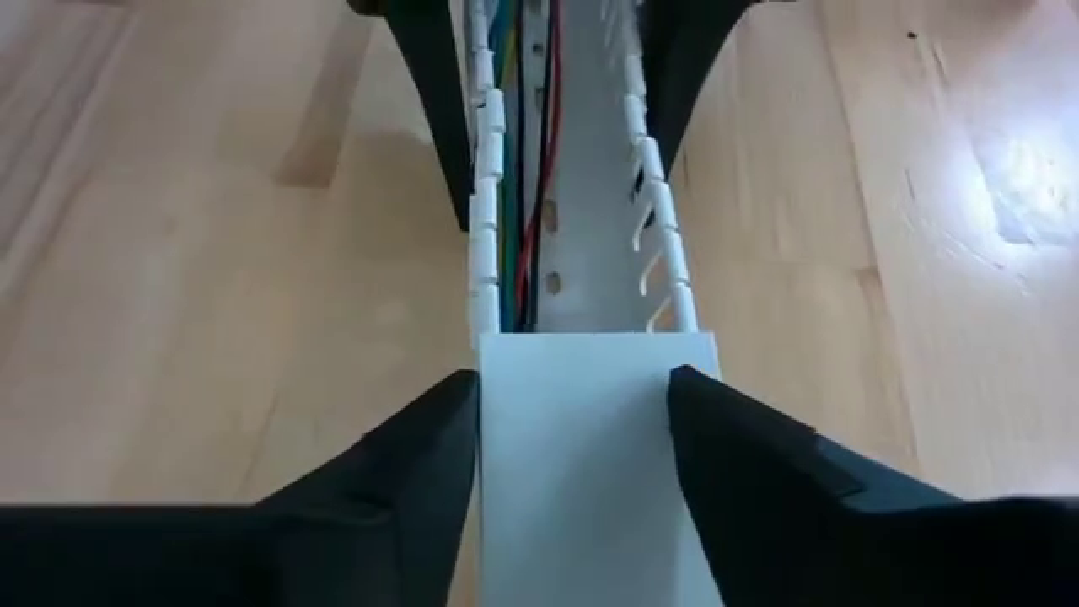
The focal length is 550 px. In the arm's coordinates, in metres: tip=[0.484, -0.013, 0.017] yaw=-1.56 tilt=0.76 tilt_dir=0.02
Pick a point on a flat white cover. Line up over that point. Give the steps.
Flat white cover: pixel (590, 472)
Spot straight below the gripper: (591, 398)
Error right in the image ≈ 0.000 m
Error up in the image ≈ -0.014 m
Image right, in the arm's axes = (cos(yaw), sin(yaw)) = (cos(-1.56), sin(-1.56)) = (0.011, -1.000)
Image up, in the arm's axes = (-sin(yaw), cos(yaw)) = (1.000, 0.011)
Move = error right · image right + error up · image up = 0.000 · (0.011, -1.000) + (-0.014) · (1.000, 0.011) = (-0.014, 0.000) m
Goal = tip + move = (0.484, -0.013) + (-0.014, 0.000) = (0.470, -0.013) m
Distance to move = √((-0.014)² + 0.000²) = 0.014 m
Lined up to begin with (within 0.02 m)? 0.014 < 0.02, so yes
